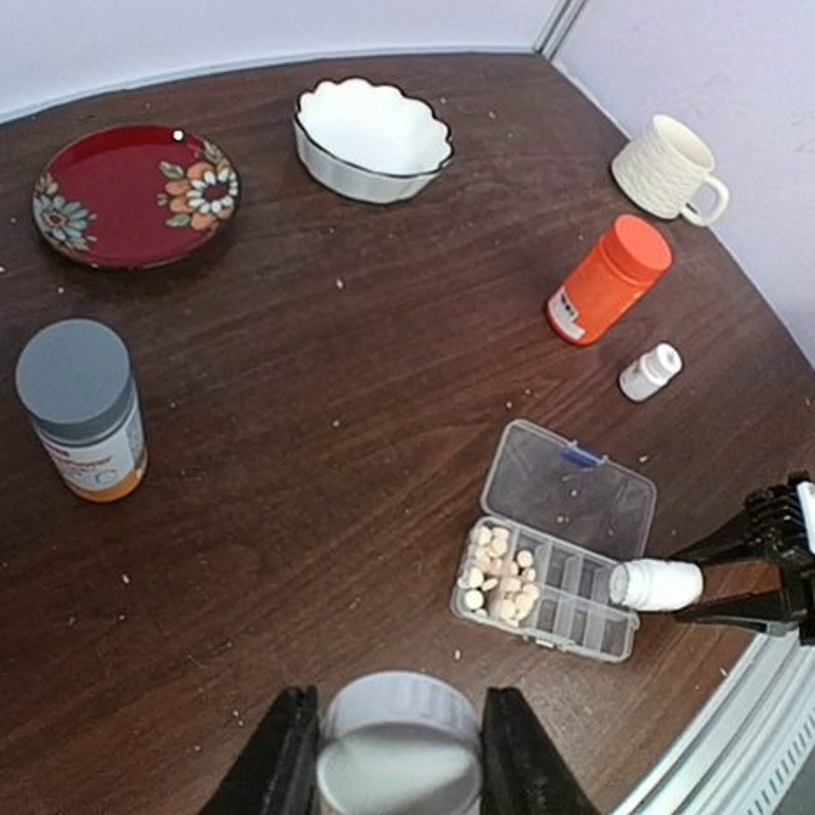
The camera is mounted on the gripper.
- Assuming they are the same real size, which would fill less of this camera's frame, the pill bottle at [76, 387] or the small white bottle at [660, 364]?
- The small white bottle
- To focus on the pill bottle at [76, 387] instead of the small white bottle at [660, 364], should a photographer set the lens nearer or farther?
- Nearer
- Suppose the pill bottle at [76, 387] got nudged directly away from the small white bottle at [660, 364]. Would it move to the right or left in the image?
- Left
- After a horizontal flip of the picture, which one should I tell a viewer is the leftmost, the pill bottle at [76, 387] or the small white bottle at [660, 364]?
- The small white bottle
